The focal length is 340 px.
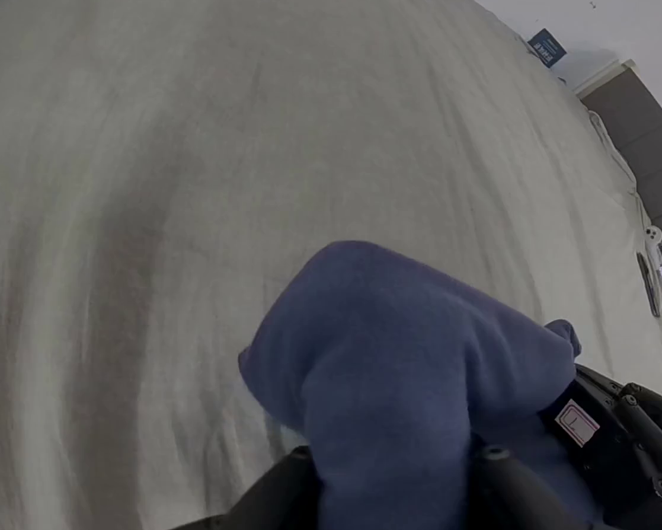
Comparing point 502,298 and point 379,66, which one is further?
point 379,66

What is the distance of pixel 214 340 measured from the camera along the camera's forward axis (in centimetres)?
10.9

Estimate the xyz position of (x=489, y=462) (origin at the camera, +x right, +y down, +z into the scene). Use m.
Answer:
(0.040, 0.053, 0.073)

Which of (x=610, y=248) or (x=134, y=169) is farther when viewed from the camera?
(x=610, y=248)

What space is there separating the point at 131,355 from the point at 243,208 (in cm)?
6.9

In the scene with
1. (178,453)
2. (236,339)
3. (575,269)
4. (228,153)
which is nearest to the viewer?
(178,453)

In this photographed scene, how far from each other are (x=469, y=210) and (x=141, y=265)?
19.9cm

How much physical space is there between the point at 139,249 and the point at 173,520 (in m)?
0.087

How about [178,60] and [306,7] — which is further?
[306,7]

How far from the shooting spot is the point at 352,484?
0.074 metres

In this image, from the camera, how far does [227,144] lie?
140 millimetres

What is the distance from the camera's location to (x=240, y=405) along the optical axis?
0.345ft

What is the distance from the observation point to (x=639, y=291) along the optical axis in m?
0.475

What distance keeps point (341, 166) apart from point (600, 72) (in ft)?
5.044

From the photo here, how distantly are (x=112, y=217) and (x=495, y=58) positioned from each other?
61.0 cm

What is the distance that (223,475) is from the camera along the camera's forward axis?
9.2 centimetres

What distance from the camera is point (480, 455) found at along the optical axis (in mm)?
77

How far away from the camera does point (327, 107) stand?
7.18 inches

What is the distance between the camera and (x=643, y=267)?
1.826 ft

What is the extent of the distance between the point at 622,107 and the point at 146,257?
1.476 meters

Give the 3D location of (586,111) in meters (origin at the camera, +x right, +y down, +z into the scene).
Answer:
(0.925, -0.619, 0.934)

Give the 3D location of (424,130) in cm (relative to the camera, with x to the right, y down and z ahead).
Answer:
(6.5, -9.9, 22.7)

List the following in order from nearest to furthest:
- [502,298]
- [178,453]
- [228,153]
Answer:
[178,453] → [228,153] → [502,298]
